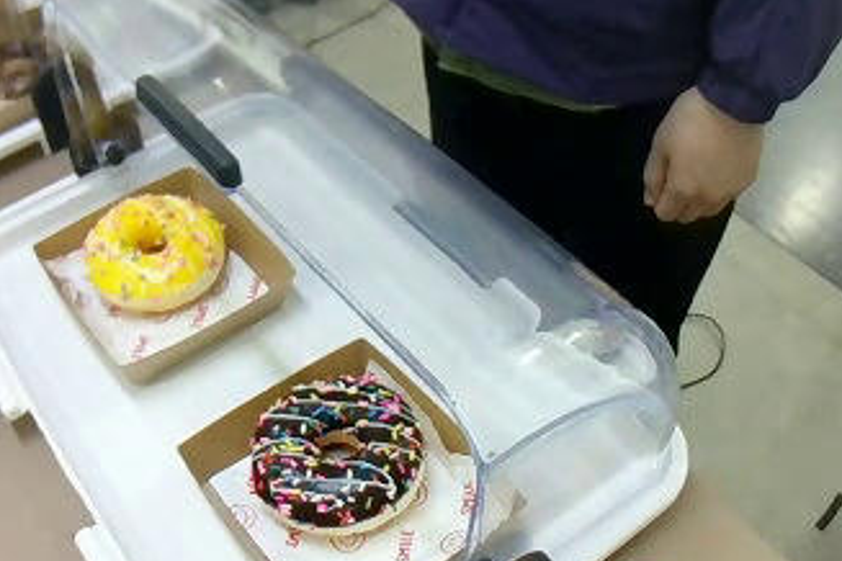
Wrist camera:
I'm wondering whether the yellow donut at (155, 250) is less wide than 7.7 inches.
Yes.
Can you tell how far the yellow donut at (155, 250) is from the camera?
24.1 inches.
